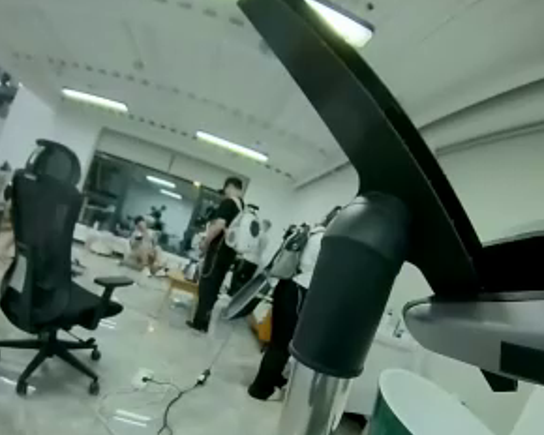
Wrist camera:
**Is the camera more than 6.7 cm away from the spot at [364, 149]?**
yes

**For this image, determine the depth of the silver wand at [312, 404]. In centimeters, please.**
10.7

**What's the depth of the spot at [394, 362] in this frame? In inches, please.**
64.3

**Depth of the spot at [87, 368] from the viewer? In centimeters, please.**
115.5

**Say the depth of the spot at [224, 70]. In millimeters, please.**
3401

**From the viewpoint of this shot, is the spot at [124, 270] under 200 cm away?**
no

